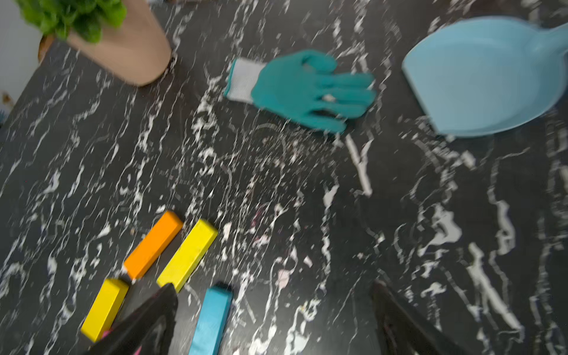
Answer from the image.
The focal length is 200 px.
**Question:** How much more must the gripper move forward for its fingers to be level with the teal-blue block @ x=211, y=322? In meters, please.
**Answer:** To be level with the teal-blue block @ x=211, y=322, the gripper must still advance 0.073 m.

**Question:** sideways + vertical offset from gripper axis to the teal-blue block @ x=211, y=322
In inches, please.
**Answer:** To line the gripper up with the teal-blue block @ x=211, y=322 in its own frame, it should move 2.9 in left and 5.9 in down.

